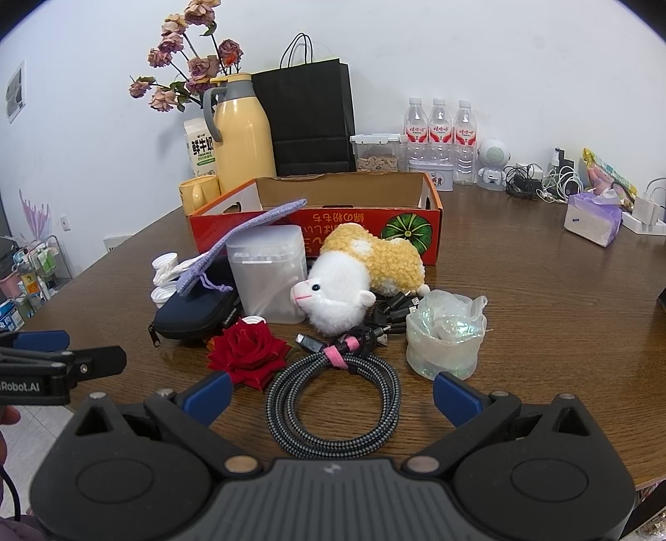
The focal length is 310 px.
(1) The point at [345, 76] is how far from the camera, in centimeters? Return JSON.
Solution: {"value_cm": 59.9}
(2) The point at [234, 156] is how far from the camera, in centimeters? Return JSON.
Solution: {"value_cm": 59.9}
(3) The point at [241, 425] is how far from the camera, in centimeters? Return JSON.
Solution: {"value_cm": 19.4}
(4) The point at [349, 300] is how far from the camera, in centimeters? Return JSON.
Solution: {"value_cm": 23.5}
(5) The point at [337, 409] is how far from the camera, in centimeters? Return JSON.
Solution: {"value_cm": 20.1}
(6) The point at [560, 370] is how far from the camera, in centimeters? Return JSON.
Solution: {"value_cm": 20.0}
